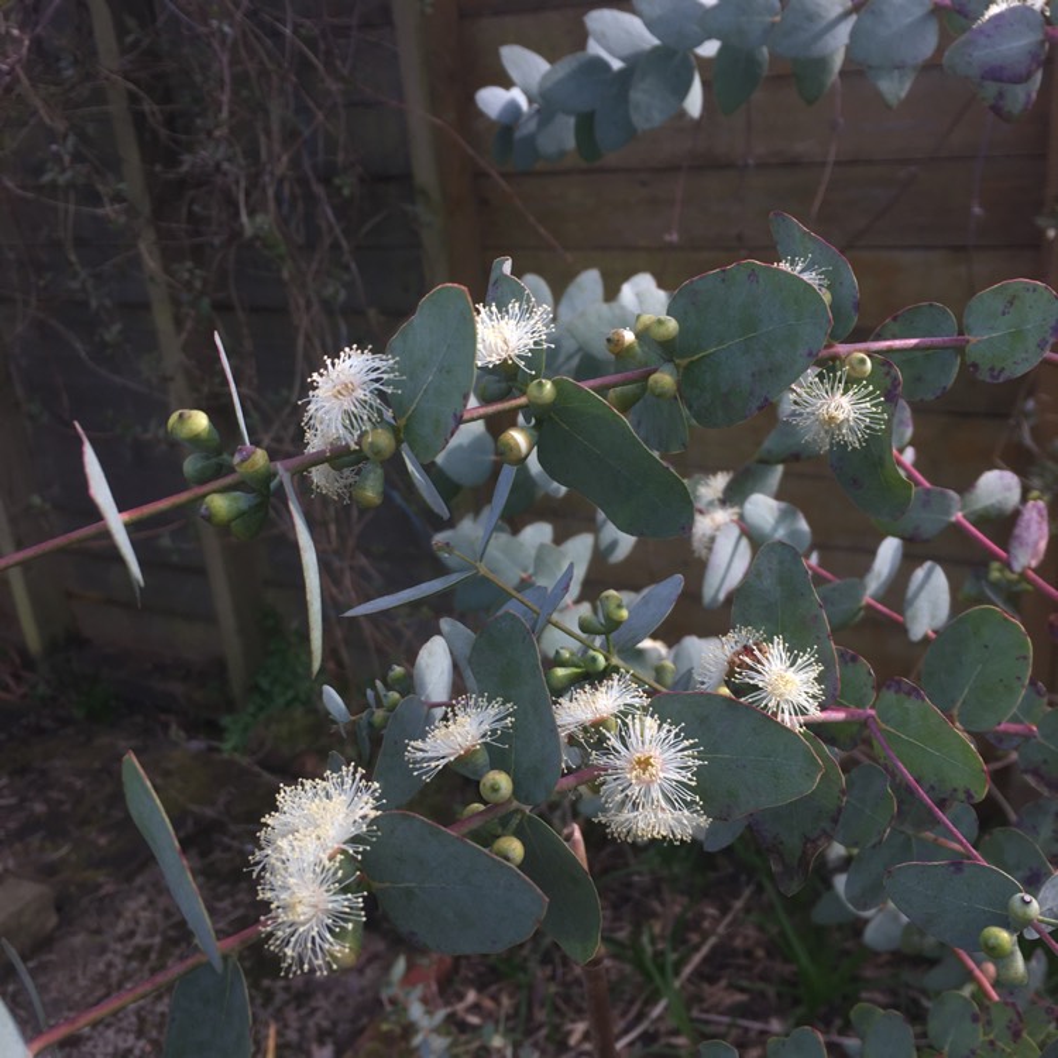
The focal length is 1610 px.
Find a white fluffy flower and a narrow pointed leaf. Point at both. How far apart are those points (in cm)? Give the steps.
White fluffy flower: at (306, 904), depth ≈ 23.8 cm
Narrow pointed leaf: at (167, 854), depth ≈ 22.2 cm
Gap in the image plane ≈ 2.0 cm
Depth gap = 23.8 − 22.2 = 1.6 cm
Straight-line distance = √(gap in the image plane² + depth gap²) = √(2.0² + 1.6²) = 2.6 cm
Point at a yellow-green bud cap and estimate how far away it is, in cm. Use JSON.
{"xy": [227, 507], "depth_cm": 25.2}
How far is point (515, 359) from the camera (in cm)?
27.5
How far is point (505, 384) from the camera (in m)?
0.279
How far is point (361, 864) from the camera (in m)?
0.242
